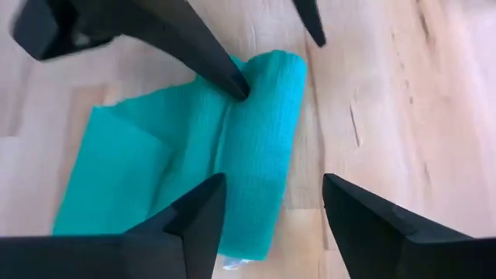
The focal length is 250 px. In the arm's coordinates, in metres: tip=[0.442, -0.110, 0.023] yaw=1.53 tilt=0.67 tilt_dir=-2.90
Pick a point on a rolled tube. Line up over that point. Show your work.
Rolled tube: pixel (266, 147)
Where the gripper would land: (282, 187)
Gap right in the image ≈ -0.006 m
Gap up in the image ≈ 0.020 m
Image right, in the arm's axes = (cos(yaw), sin(yaw)) = (cos(1.53), sin(1.53)) = (0.041, 0.999)
Image up, in the arm's axes = (-sin(yaw), cos(yaw)) = (-0.999, 0.041)
Move = gap right · image right + gap up · image up = -0.006 · (0.041, 0.999) + 0.020 · (-0.999, 0.041) = (-0.020, -0.005) m
Goal = tip + move = (0.442, -0.110) + (-0.020, -0.005) = (0.422, -0.115) m
Distance to move = √((-0.020)² + (-0.005)²) = 0.021 m
Already lined up (within 0.02 m)? 0.021 ≥ 0.02, so no
